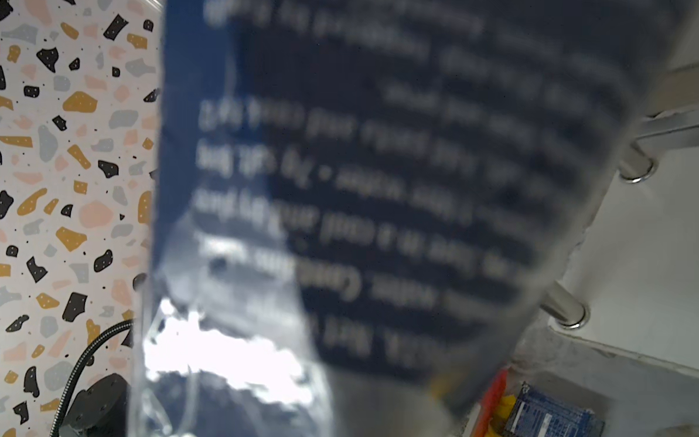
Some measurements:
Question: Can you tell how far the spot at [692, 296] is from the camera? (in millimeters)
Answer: ~374 millimeters

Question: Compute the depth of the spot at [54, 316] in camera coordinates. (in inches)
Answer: ~26.3 inches

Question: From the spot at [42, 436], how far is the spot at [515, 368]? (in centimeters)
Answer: ~82.6 centimeters

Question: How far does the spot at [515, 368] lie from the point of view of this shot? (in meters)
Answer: ~0.516 meters

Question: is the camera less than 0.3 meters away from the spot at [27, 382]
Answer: no

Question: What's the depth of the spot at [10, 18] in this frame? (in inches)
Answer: ~25.8 inches

